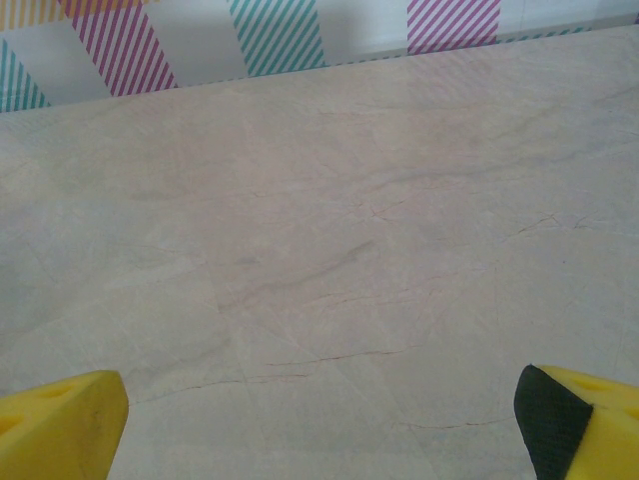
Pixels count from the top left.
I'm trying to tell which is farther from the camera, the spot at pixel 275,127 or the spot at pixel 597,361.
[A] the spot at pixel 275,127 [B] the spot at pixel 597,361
[A]
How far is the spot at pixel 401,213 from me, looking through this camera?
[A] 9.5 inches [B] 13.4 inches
[A]
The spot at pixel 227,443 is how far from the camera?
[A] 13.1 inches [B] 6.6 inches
[B]
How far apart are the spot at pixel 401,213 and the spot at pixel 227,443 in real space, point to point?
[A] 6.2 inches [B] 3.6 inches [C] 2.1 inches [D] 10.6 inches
[A]
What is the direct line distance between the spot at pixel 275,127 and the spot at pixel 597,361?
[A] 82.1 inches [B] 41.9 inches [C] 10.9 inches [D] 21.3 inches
[C]
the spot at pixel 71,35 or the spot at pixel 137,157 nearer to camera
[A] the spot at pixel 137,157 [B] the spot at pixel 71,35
[A]
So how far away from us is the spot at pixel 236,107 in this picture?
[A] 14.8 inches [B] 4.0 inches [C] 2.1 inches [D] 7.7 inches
[A]
